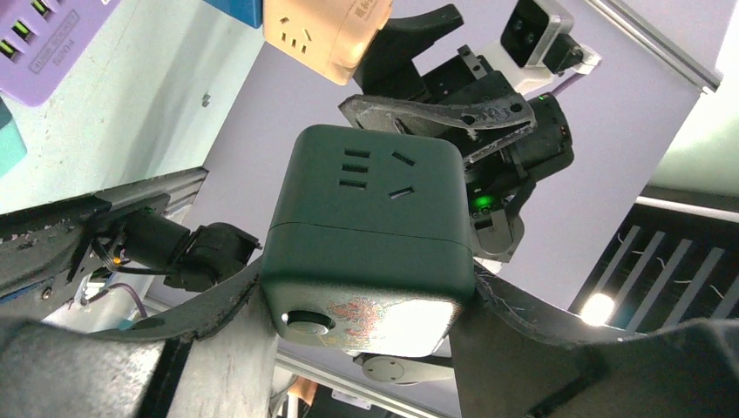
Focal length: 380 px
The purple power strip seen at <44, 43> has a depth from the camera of 0.162 meters.
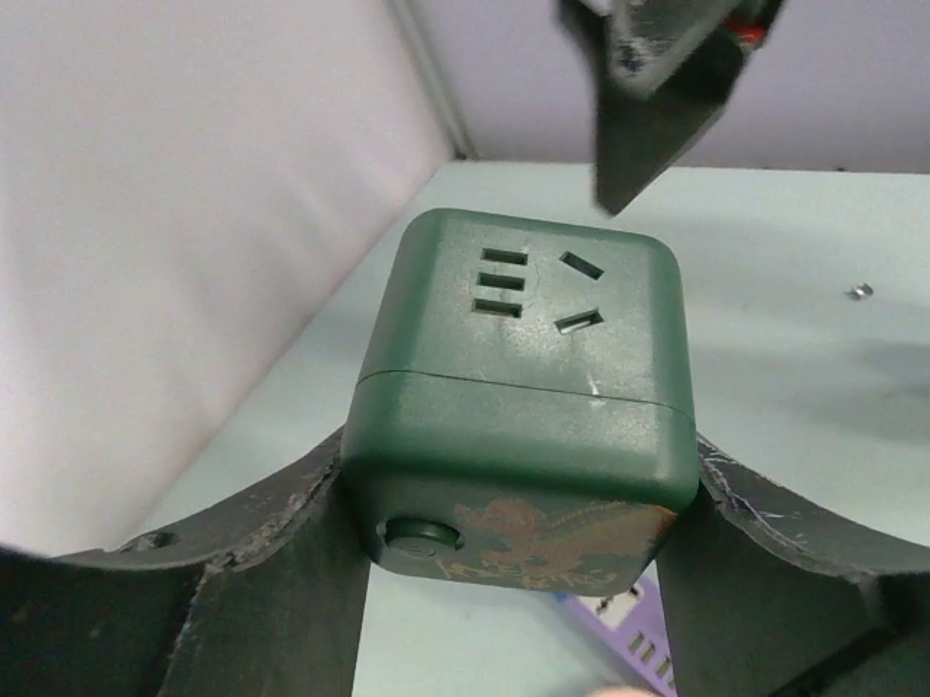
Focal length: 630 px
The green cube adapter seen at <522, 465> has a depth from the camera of 0.093 meters.
